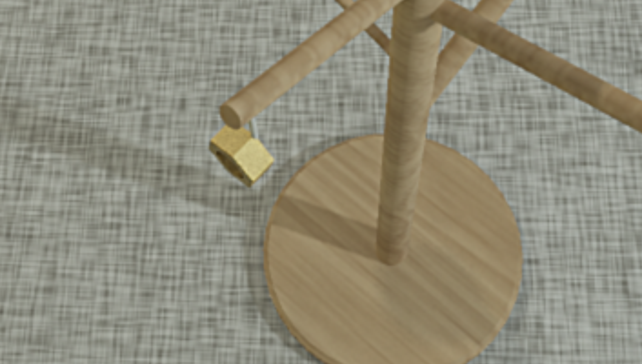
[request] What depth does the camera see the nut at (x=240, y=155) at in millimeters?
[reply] 395 millimeters
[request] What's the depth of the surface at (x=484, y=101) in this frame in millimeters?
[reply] 771 millimeters
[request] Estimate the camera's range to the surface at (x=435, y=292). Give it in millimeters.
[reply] 715 millimeters
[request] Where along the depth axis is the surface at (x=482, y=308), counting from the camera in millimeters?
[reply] 712 millimeters
